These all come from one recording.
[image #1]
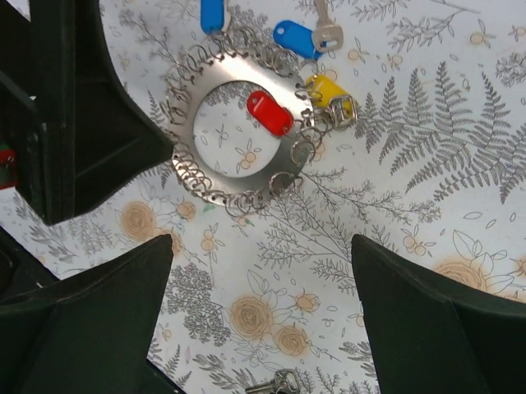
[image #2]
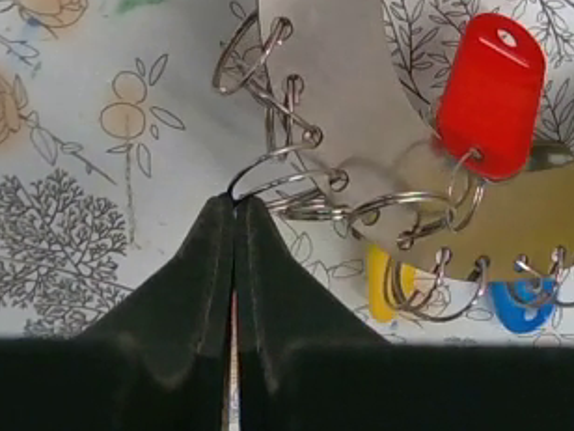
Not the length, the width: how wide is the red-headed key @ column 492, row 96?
Width-wise, the red-headed key @ column 492, row 96 comes in at 2.1 cm.

